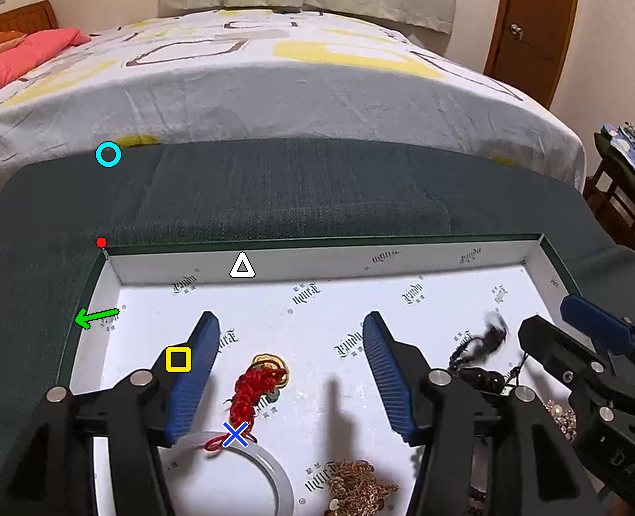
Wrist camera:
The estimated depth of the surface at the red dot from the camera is one hundred ninety-eight millimetres.
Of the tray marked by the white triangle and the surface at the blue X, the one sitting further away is the tray marked by the white triangle.
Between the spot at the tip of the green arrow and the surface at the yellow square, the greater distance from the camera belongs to the spot at the tip of the green arrow.
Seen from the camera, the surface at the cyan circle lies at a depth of three hundred sixteen millimetres.
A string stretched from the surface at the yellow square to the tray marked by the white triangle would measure ninety-seven millimetres.
